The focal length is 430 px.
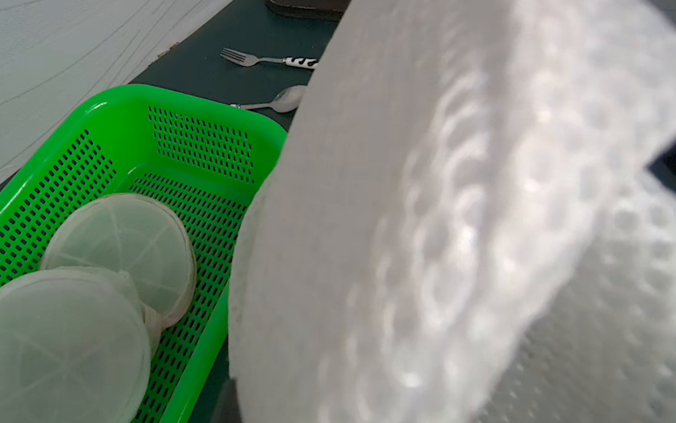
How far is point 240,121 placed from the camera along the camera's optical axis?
1.343ft

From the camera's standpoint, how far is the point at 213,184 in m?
0.477

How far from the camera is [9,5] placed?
0.405 meters

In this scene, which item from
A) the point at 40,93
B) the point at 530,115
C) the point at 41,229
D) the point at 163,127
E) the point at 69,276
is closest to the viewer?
the point at 530,115

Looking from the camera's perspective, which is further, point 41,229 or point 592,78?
point 41,229

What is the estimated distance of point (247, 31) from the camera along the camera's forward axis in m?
0.635

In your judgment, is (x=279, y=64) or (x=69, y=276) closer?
(x=69, y=276)

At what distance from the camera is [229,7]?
0.667m

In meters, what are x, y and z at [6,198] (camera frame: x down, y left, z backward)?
(-0.010, 0.308, -0.350)

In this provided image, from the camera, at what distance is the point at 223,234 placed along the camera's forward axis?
0.449 meters

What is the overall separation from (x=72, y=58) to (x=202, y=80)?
0.176 m

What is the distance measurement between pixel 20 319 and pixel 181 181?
216 millimetres

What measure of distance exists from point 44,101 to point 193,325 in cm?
35.2

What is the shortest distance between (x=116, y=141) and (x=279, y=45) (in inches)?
11.05

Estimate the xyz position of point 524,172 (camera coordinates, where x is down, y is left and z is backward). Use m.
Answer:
(-0.004, -0.020, -0.051)

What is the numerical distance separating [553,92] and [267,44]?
0.621 meters

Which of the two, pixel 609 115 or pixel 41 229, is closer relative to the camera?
pixel 609 115

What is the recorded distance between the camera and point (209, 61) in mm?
601

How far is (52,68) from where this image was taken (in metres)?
0.484

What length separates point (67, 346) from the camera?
1.054ft

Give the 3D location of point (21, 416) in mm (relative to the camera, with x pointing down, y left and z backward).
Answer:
(152, 250, -314)

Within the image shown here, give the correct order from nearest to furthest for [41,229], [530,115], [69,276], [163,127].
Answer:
[530,115] < [69,276] < [41,229] < [163,127]

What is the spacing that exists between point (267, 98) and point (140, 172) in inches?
7.45
